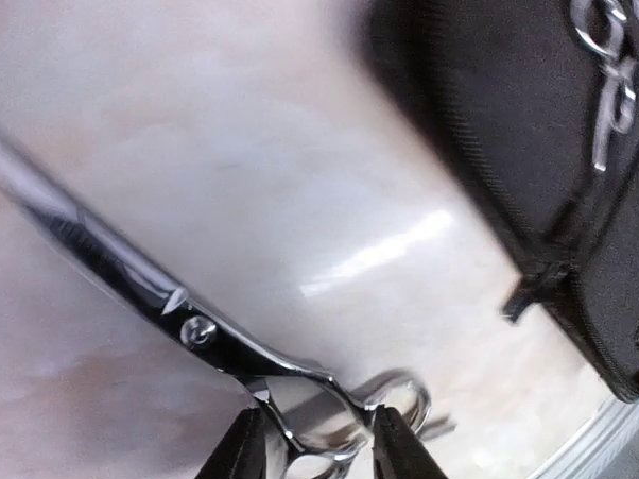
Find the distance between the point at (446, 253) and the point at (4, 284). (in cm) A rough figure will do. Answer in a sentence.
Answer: It's about 12 cm.
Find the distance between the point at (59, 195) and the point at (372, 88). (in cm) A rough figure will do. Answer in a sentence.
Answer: It's about 8 cm.
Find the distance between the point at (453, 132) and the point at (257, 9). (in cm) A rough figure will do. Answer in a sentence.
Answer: It's about 5 cm.
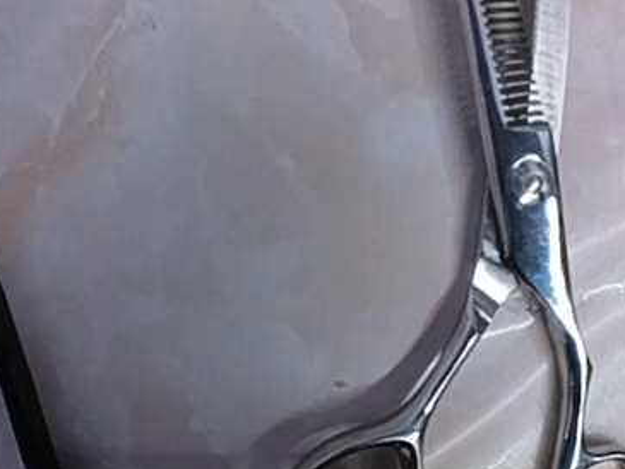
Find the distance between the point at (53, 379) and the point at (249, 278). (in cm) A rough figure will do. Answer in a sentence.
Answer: It's about 4 cm.
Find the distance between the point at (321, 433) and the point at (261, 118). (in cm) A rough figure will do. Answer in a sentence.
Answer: It's about 6 cm.
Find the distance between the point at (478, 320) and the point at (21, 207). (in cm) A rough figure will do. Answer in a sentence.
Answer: It's about 8 cm.
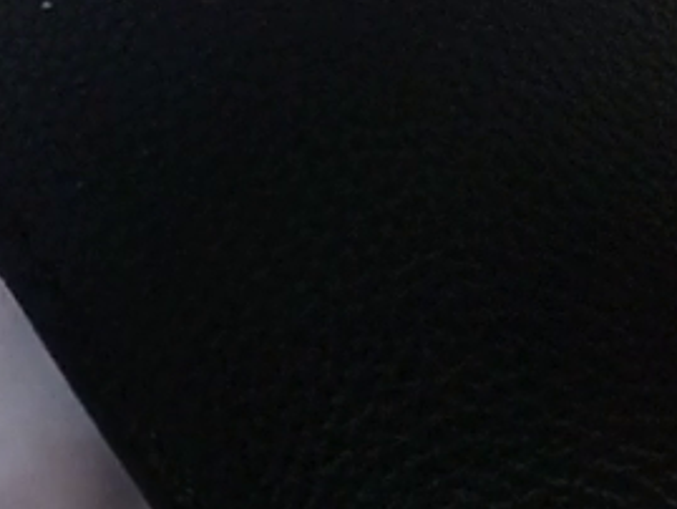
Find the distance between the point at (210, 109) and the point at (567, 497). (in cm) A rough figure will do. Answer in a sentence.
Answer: It's about 5 cm.
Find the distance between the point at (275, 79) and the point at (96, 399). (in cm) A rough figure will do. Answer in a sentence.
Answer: It's about 4 cm.
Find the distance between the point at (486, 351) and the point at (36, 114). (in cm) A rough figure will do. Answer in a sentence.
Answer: It's about 5 cm.
